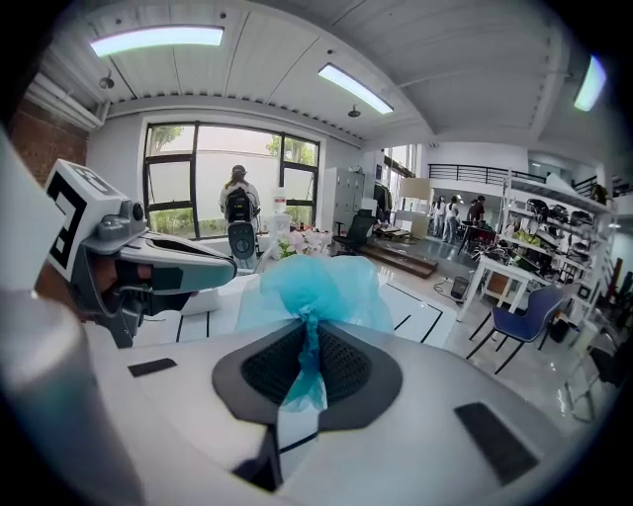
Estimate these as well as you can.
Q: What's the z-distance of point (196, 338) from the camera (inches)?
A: Point (196, 338) sits about 10.8 inches away.
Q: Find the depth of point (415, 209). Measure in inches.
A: I'd estimate 168.9 inches.
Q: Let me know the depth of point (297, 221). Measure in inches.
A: It's about 145.8 inches away.
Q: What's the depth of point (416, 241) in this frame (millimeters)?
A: Around 3898 millimeters.
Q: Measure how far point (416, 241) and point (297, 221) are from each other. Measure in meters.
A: Around 3.489 meters, point to point.
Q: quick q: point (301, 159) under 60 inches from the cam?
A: No.
